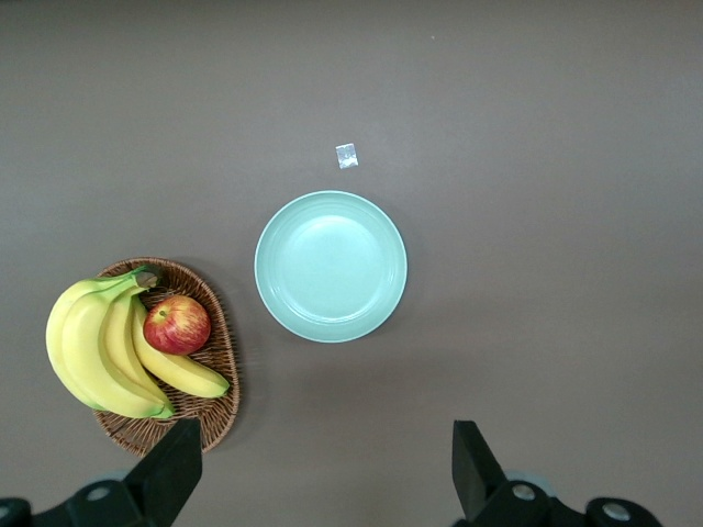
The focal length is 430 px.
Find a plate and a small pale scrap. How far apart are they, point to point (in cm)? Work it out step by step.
Plate: at (331, 267), depth ≈ 56.9 cm
Small pale scrap: at (348, 157), depth ≈ 56.1 cm
Gap across the image ≈ 14.7 cm
Depth gap = 56.9 - 56.1 = 0.8 cm
Total distance = √(gap across the image² + depth gap²) = √(14.7² + 0.8²) = 14.7 cm
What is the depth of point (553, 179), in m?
0.56
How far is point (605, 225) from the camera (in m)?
0.56
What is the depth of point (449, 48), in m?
0.54
